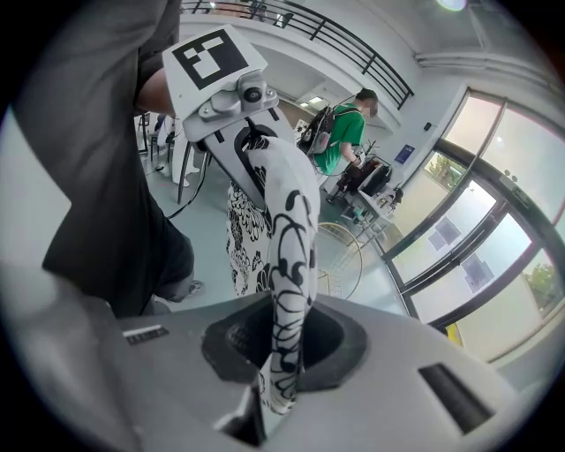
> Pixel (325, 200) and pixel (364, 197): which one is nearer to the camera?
Pixel (364, 197) is the nearer one.
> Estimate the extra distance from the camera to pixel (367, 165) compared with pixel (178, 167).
About 1.12m.
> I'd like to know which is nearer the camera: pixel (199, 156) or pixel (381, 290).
The closer one is pixel (381, 290).
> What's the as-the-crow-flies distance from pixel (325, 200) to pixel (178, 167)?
About 2.90m.
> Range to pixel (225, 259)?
It's about 1.06m away.
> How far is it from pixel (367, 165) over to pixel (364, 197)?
Straight line: 1.10m.
